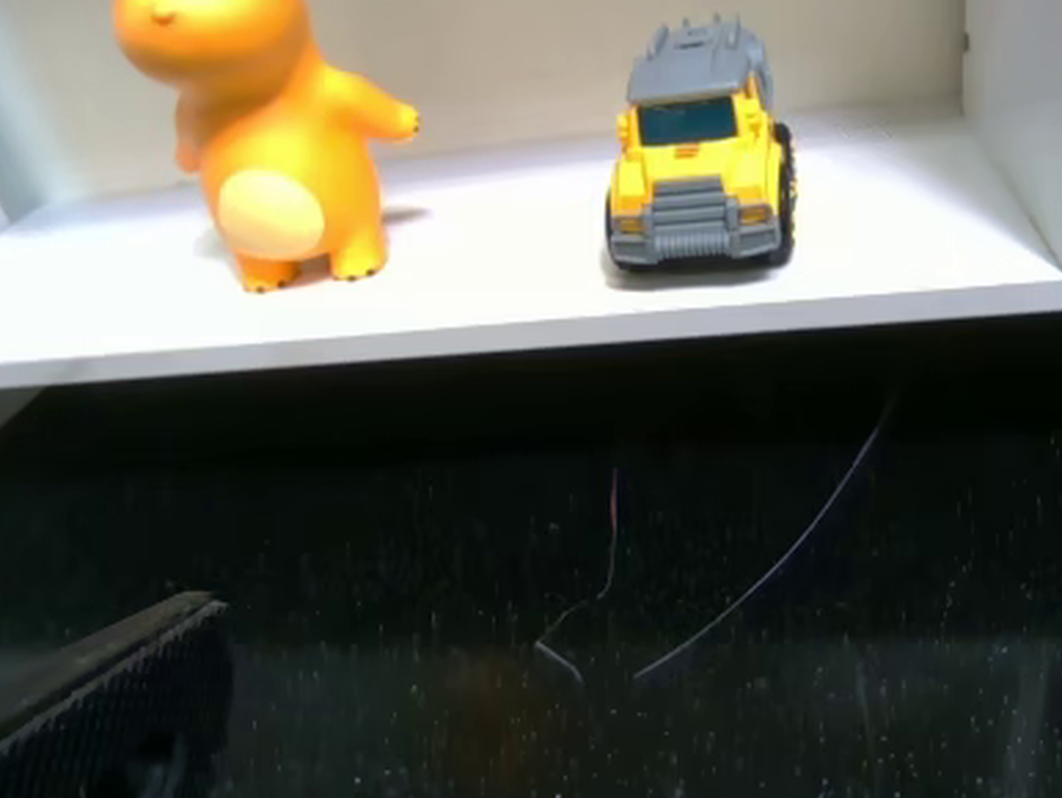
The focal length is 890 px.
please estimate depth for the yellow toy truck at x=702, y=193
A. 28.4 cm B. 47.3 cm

A.

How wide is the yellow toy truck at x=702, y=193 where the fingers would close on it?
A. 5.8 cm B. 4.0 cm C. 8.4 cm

A.

